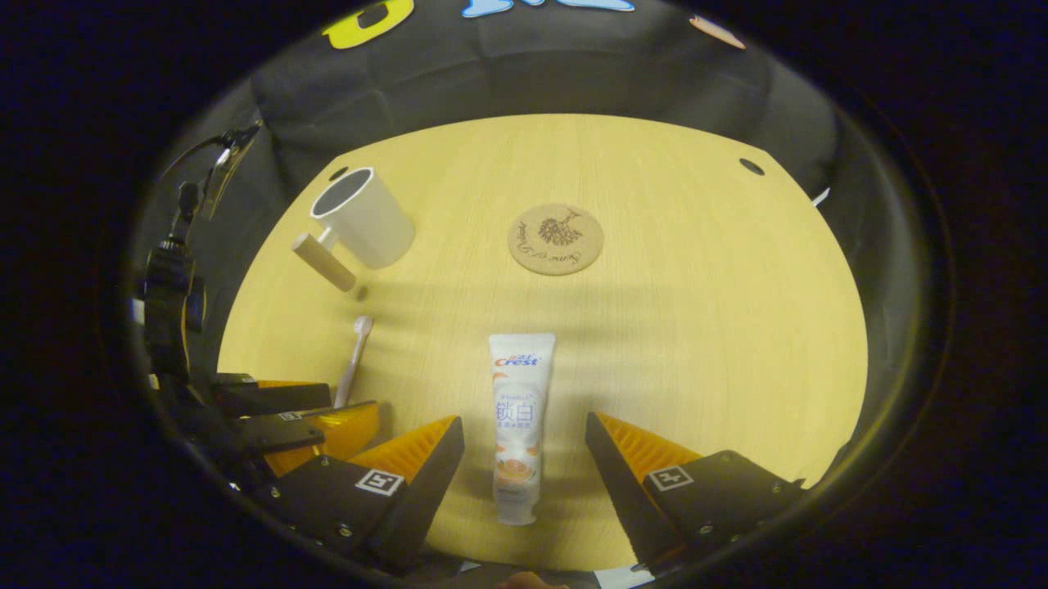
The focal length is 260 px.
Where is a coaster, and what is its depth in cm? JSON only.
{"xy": [554, 234], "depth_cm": 23.9}
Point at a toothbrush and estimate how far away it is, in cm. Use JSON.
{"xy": [362, 325], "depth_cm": 21.1}
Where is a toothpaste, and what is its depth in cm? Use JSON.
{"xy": [521, 350], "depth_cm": 18.1}
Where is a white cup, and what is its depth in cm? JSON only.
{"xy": [358, 211], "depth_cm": 17.5}
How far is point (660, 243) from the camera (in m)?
0.223
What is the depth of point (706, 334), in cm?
17.9
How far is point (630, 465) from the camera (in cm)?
8.3
